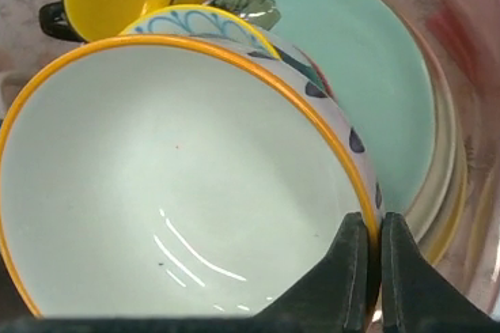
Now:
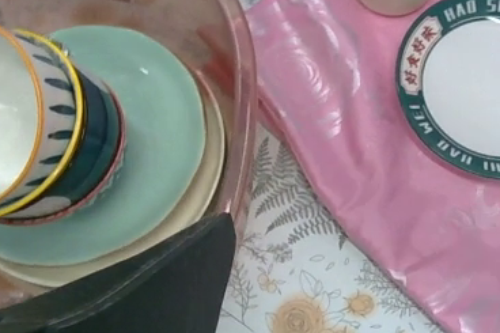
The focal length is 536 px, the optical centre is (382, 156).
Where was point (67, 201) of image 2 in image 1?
hidden
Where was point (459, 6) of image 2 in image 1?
out of view
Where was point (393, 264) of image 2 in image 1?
out of view
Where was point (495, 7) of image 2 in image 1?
out of view
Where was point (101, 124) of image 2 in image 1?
hidden
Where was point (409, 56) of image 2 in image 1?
out of view
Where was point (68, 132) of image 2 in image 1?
hidden
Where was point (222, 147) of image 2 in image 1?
[451, 156]
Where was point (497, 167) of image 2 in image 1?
out of view
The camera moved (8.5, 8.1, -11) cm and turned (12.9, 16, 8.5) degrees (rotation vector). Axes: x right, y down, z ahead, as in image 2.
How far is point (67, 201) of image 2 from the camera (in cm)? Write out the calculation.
Same point in image 1: hidden, so can't triangulate
Depth ~ 33.9 cm
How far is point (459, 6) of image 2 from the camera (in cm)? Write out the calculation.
Same point in image 1: out of view, so can't triangulate
Depth ~ 53.7 cm
